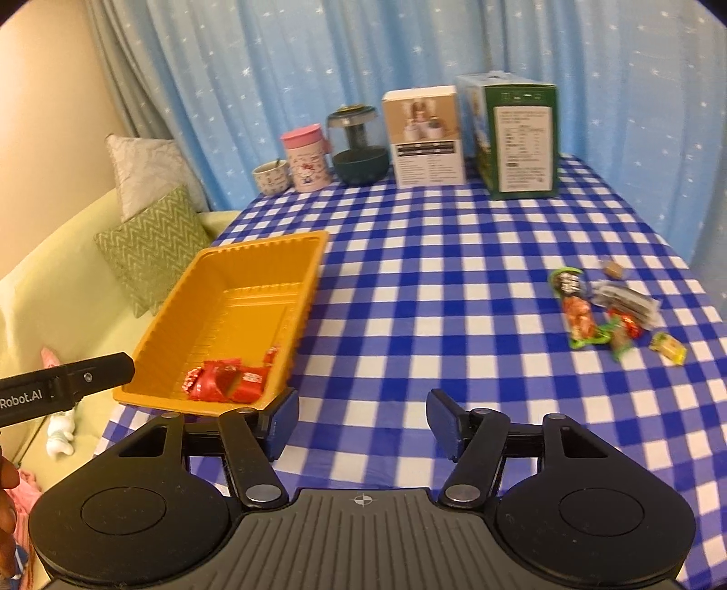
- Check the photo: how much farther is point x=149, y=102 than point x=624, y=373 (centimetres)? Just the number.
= 85.8
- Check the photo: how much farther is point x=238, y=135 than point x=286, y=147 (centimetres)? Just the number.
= 43.7
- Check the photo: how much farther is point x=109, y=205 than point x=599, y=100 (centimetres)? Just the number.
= 50.9
